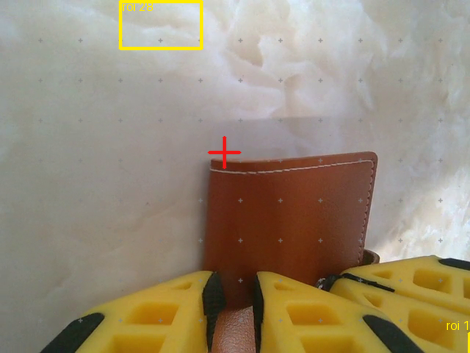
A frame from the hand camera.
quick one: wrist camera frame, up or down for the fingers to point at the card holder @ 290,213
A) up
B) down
A

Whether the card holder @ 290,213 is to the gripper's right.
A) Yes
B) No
A

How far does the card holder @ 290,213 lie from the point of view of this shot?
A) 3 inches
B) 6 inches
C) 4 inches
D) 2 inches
C

